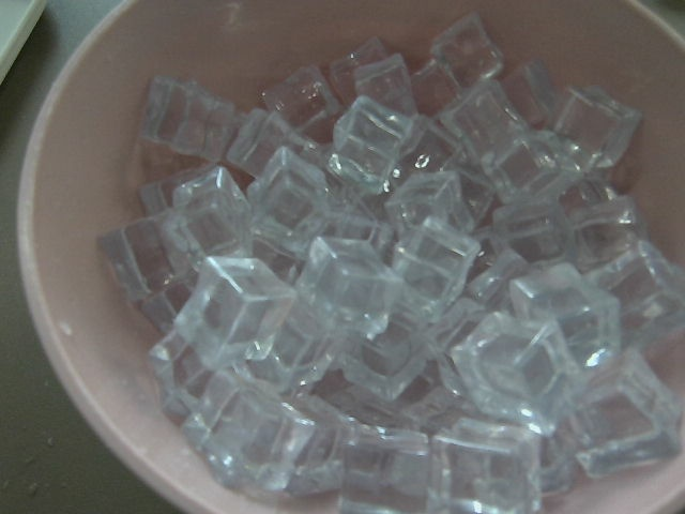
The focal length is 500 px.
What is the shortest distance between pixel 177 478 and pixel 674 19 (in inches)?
14.58

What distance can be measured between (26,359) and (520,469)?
19.1cm

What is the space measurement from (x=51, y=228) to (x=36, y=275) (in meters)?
0.02

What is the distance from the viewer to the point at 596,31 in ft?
0.57

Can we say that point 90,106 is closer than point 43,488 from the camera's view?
Yes

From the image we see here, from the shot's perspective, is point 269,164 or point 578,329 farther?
point 269,164

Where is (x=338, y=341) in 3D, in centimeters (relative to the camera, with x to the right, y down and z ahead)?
(-0.1, 2.5, 15.3)

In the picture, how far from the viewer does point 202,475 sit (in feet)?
0.37

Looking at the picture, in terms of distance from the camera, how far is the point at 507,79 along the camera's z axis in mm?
188

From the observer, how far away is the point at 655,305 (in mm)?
144

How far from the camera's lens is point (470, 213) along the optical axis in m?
0.18

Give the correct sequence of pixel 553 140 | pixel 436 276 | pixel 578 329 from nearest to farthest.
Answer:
pixel 578 329
pixel 436 276
pixel 553 140

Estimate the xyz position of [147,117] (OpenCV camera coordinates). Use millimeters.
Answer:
(-66, -48, 168)

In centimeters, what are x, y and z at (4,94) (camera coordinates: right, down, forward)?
(-17.5, -8.6, 25.6)

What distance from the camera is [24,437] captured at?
19.0 centimetres

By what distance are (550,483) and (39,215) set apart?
0.473ft

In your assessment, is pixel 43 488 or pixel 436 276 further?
pixel 43 488

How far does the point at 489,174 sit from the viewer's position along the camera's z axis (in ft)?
0.59

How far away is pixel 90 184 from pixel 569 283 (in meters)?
0.14

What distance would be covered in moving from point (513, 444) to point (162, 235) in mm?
111

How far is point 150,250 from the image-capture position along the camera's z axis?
15.5 centimetres

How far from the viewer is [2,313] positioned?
21.0 centimetres

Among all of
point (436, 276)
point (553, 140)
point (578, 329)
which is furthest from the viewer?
point (553, 140)
